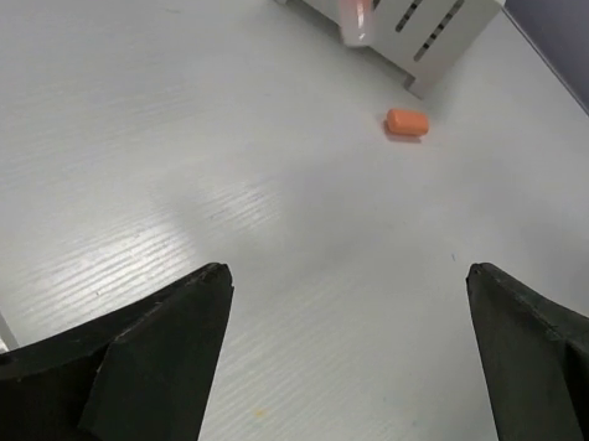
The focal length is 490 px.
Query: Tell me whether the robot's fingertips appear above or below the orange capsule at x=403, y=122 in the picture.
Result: below
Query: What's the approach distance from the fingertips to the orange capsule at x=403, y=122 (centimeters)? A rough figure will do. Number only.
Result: 28
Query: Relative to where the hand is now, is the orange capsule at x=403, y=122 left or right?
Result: right
